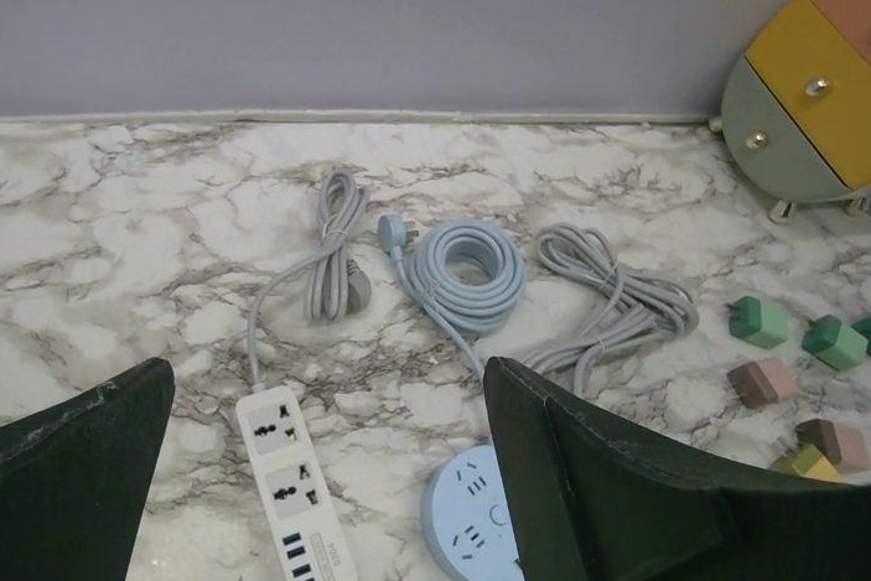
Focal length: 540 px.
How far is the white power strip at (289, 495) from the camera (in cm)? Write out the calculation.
Actual size ≈ 4.6 cm
Endpoints: (263, 505), (324, 484)
Size in the image = sqrt((324 - 263)^2 + (505 - 484)^2) = 65 px
Depth = focal length * actual size / size in the image = 540 * 4.6 / 65 = 38.2 cm
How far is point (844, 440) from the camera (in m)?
0.493
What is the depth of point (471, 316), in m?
0.493
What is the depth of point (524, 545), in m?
0.120
